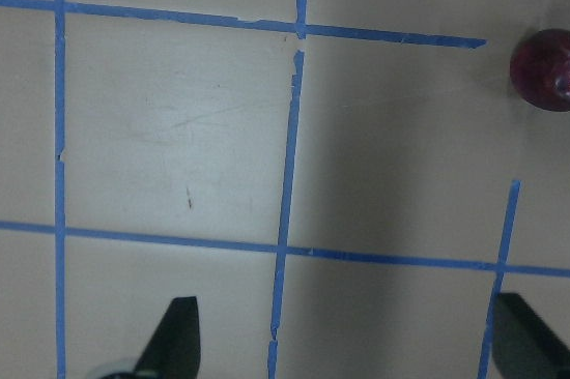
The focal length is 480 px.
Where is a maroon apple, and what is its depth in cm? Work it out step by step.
Location: (559, 67)
Edge pixels: (560, 29), (560, 111)
Size in the image = 111 - 29 = 82 px
Real size ≈ 7.4 cm
Distance = focal length * real size / size in the image = 480 * 7.4 / 82 = 43.3 cm
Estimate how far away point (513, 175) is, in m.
0.505
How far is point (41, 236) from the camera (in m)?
0.520
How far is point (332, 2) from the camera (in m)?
0.470
